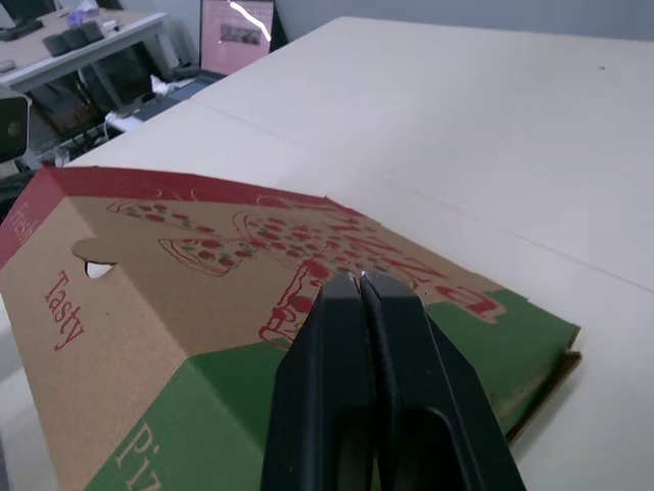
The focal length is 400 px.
In this picture, how far from the camera is point (541, 391)?
223 millimeters

What's the distance from my viewpoint to point (354, 343)?
66 millimeters

I want to know how far point (285, 279) is from point (354, 343).
85 millimeters

is point (92, 446) nearer to camera compared to point (285, 279)
(Y/N)
Y

